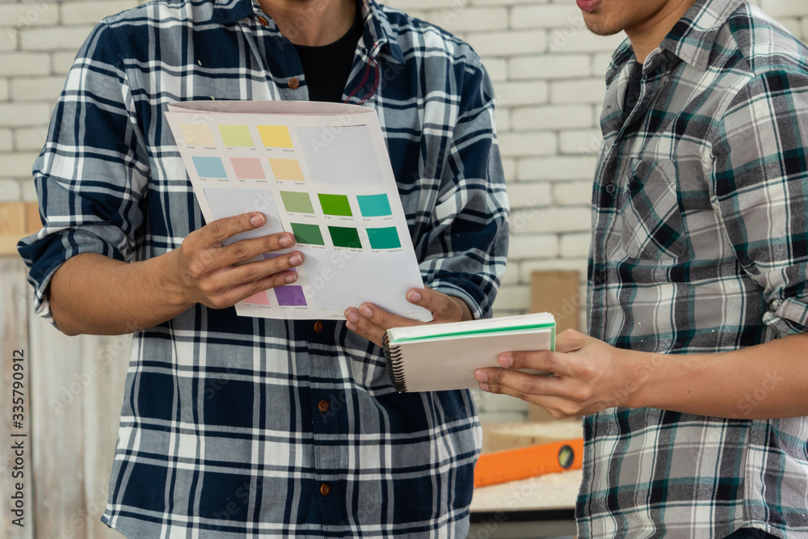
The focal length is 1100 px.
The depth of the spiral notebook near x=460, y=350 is 108cm.
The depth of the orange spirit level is 205cm.
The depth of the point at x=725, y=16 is 119cm.
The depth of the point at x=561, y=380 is 112cm.
